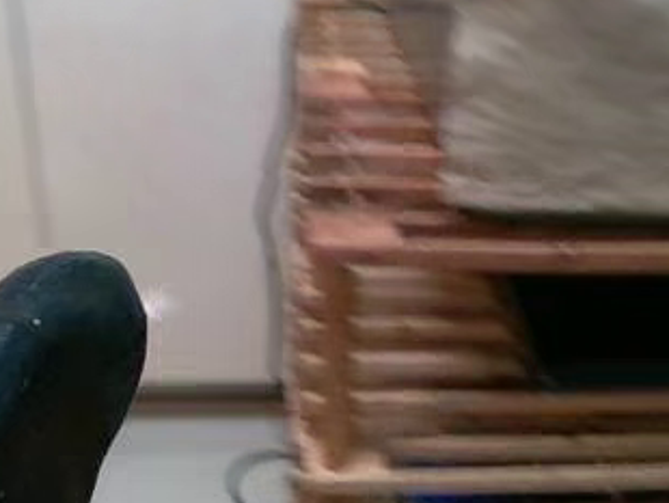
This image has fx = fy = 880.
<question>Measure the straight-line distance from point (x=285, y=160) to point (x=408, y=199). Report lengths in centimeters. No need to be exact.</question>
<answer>49</answer>
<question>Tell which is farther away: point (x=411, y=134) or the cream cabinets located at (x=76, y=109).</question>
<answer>cream cabinets located at (x=76, y=109)</answer>
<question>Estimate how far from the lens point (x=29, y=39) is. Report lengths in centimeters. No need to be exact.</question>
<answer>92</answer>
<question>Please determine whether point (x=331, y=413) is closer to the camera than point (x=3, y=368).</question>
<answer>No</answer>
